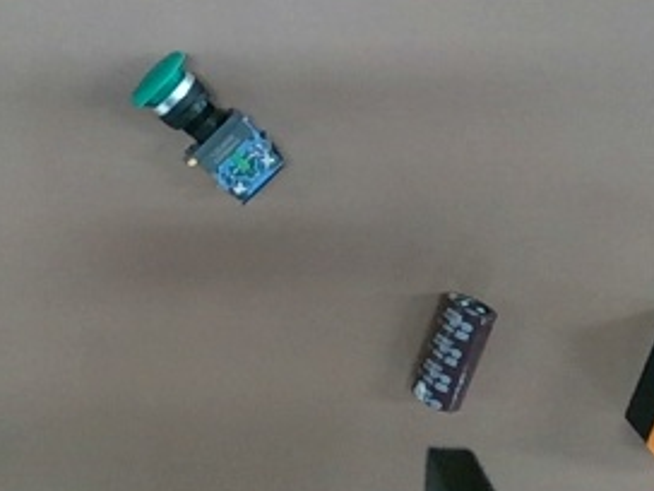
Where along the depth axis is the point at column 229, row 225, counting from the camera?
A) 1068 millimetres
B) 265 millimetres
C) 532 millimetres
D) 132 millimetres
C) 532 millimetres
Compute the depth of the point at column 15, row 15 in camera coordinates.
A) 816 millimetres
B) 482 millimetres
B) 482 millimetres
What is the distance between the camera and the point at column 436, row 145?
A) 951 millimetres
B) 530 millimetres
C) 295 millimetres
B) 530 millimetres
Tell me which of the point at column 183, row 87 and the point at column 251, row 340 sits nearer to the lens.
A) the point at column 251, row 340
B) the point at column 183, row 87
B) the point at column 183, row 87
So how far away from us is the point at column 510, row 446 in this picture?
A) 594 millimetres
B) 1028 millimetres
A) 594 millimetres
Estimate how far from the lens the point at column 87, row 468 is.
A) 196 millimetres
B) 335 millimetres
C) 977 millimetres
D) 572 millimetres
D) 572 millimetres
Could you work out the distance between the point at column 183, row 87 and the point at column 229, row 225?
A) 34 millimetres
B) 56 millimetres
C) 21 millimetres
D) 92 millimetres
D) 92 millimetres
